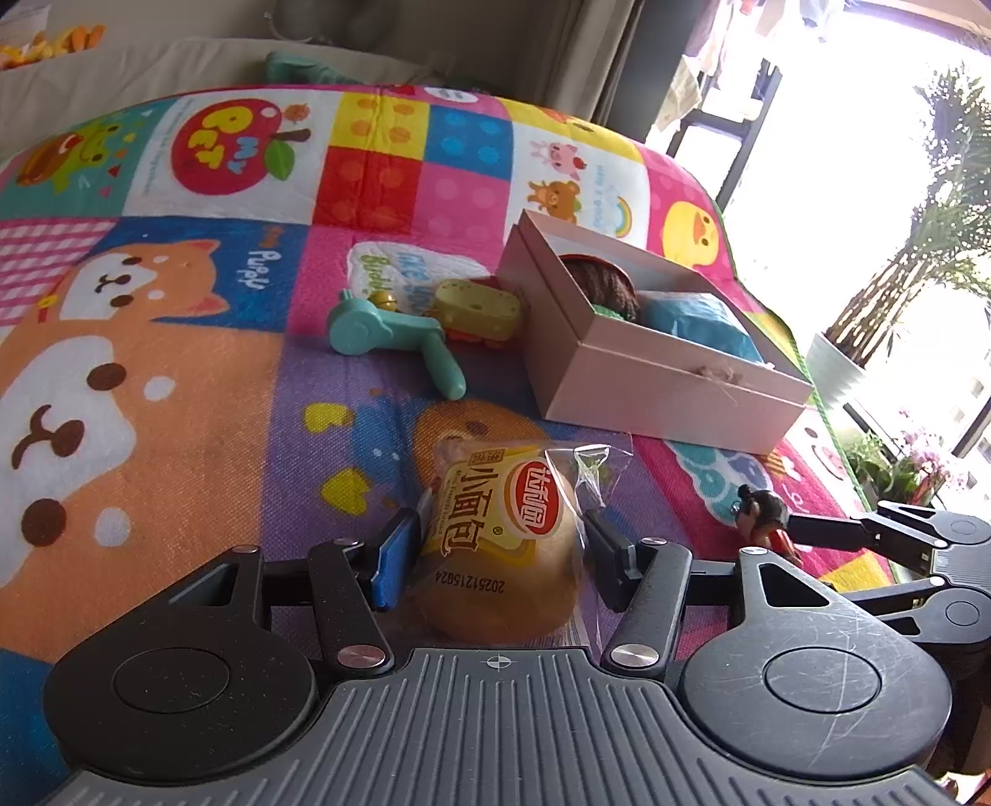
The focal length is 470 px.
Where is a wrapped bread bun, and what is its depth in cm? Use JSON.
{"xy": [496, 577], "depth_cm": 11.2}
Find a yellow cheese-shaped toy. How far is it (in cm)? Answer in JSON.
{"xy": [477, 307], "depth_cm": 28.5}
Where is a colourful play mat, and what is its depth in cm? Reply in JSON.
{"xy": [155, 385], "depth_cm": 17.6}
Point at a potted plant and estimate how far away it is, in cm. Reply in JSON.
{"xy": [837, 366], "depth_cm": 141.7}
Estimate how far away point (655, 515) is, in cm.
22.6
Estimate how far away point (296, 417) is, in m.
0.196
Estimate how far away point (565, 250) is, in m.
0.379
